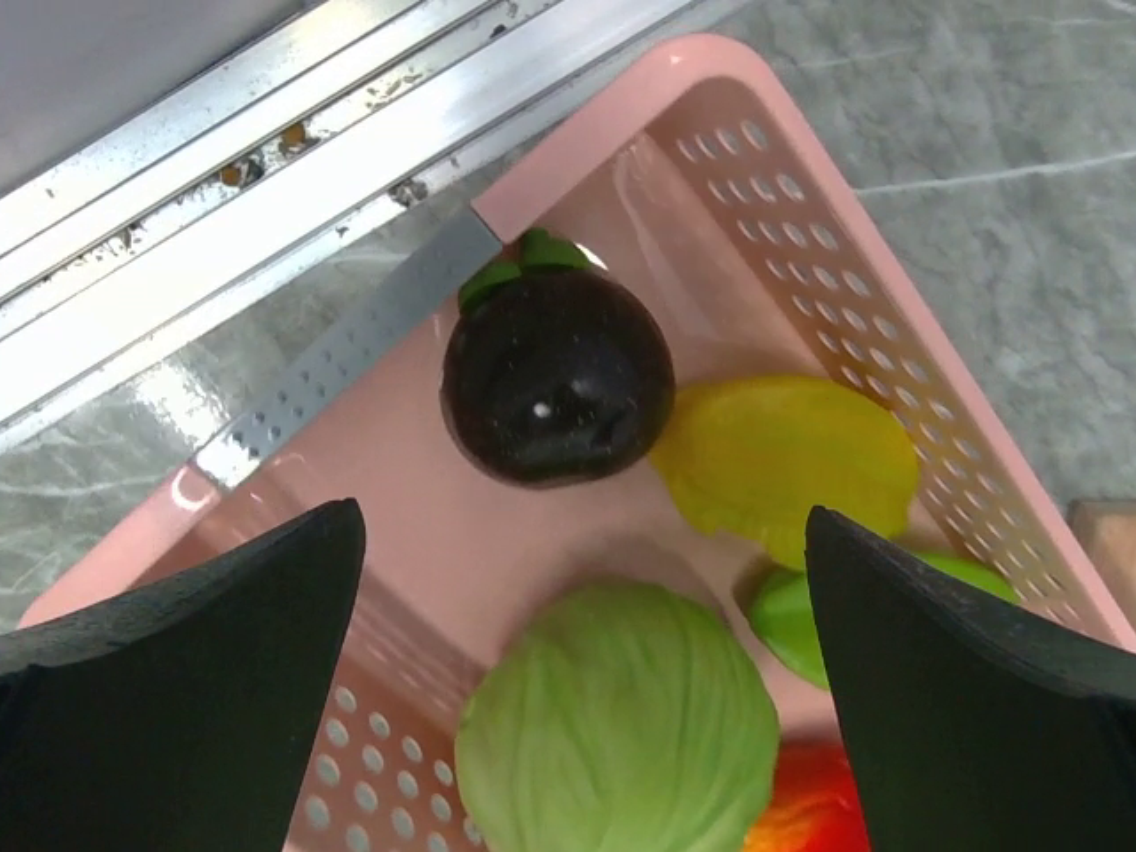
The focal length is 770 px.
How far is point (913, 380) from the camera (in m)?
0.206
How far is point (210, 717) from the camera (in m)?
0.094
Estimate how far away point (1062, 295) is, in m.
0.282
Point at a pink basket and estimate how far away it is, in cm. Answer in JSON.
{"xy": [686, 178], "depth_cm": 23.9}
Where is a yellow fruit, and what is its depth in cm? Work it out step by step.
Location: (780, 444)
Endpoints: (756, 542), (823, 380)
Size in the image = √((823 − 756)² + (542 − 380)²) = 175 px
Actual size ≈ 5.3 cm
Depth = focal length × actual size / size in the image = 770 × 5.3 / 175 = 23.3 cm
